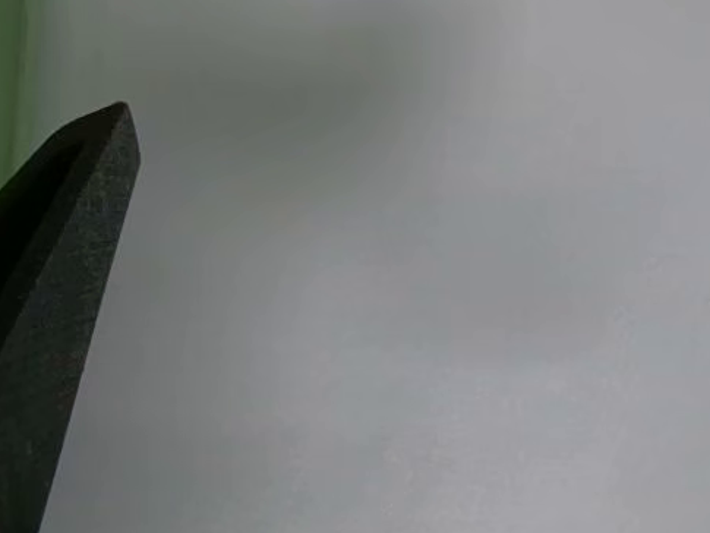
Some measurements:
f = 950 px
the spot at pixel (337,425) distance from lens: 262 millimetres.
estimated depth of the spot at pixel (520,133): 259 millimetres.
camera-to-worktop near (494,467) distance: 266 millimetres.
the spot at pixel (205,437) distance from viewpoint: 259 millimetres.
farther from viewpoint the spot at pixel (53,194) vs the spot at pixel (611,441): The spot at pixel (611,441).
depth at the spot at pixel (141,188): 253 millimetres.
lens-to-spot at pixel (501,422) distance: 265 millimetres.
